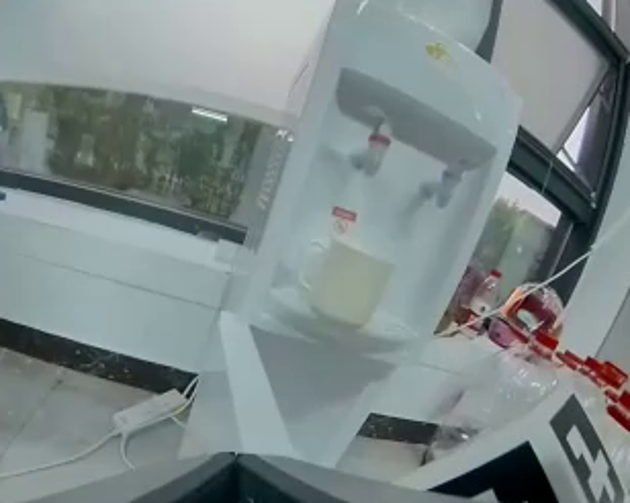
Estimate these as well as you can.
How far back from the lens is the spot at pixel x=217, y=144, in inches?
Roughly 36.9 inches from the viewpoint.
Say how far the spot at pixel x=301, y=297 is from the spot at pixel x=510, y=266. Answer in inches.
Close to 51.5 inches.
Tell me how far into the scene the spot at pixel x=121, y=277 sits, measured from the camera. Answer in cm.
The depth is 60.4 centimeters.
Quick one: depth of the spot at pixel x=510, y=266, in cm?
Approximately 135.2 centimeters.
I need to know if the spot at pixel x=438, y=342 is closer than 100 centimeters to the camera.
yes
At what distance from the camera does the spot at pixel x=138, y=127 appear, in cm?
Looks like 86.5 centimeters.
